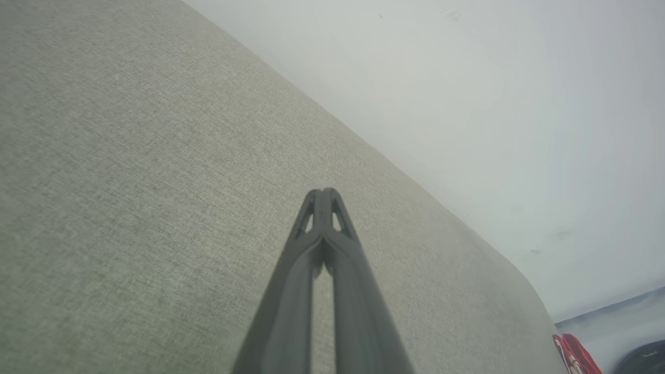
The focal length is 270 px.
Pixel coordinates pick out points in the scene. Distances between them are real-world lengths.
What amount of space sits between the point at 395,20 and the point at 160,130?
19.62 inches

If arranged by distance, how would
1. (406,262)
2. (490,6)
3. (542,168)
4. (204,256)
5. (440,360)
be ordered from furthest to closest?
1. (542,168)
2. (490,6)
3. (406,262)
4. (440,360)
5. (204,256)

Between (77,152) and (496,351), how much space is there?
459 millimetres

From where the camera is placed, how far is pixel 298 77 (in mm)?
603

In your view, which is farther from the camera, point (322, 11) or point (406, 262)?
point (322, 11)

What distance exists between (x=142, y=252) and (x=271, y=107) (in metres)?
0.222

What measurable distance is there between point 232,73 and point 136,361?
0.973 feet

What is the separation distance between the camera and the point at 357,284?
6.8 cm

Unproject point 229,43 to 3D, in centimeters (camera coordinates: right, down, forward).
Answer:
(-14.7, -20.3, 36.8)

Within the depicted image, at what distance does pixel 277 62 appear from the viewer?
589 mm

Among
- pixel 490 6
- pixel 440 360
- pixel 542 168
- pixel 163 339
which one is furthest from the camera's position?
pixel 542 168

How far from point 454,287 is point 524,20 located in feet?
1.729

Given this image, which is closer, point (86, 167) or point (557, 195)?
point (86, 167)

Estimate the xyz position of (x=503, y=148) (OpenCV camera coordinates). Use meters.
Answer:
(0.429, -0.096, 0.651)

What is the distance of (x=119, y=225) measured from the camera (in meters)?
0.154

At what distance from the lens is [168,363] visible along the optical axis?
0.138 meters

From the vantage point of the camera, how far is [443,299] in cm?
31.3

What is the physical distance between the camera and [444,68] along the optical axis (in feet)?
1.825

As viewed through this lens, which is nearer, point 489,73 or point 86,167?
point 86,167

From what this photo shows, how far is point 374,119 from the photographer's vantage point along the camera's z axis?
2.106 ft

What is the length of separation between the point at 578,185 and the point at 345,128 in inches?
27.52

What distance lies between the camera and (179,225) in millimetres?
176

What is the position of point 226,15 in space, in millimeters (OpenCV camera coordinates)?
(-223, -363, 543)
